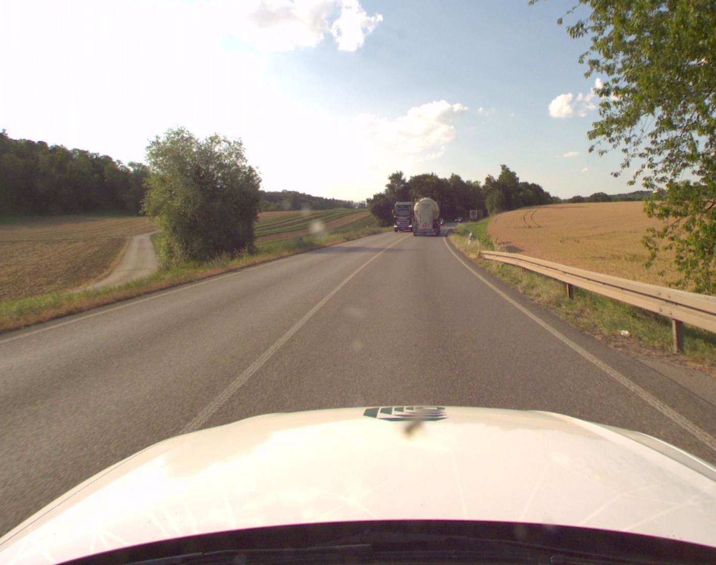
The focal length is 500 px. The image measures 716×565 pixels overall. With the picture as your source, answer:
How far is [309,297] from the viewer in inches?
406

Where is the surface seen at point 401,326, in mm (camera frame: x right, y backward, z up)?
(658, -7364, -609)

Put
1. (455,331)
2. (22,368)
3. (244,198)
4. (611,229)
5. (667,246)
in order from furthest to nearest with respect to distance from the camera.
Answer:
(611,229) > (244,198) > (667,246) > (455,331) > (22,368)

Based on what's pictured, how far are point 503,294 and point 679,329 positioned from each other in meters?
4.89

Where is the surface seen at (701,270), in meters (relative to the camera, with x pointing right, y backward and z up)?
(8.36, -11.54, 0.28)

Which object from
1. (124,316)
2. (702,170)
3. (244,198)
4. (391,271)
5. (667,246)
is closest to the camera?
(124,316)

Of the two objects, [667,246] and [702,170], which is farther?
[667,246]

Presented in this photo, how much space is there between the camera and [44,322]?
27.9 ft

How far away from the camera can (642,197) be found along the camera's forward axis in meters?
12.0

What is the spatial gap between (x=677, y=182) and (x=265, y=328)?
34.3 ft

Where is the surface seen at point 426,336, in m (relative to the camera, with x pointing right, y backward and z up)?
(0.92, -6.66, -0.68)

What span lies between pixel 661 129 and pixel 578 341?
286 inches

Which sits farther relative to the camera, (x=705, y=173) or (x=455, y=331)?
(x=705, y=173)

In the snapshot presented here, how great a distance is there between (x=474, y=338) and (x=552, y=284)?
201 inches

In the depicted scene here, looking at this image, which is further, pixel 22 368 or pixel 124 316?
pixel 124 316

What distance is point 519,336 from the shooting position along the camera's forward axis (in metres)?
6.62

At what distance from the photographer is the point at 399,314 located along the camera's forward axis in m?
8.26

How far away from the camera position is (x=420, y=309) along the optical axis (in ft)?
28.7

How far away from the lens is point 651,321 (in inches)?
254

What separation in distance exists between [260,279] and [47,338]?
22.9 feet

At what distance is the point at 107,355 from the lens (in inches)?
245

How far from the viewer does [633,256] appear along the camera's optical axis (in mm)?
37237

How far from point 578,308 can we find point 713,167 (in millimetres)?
5058
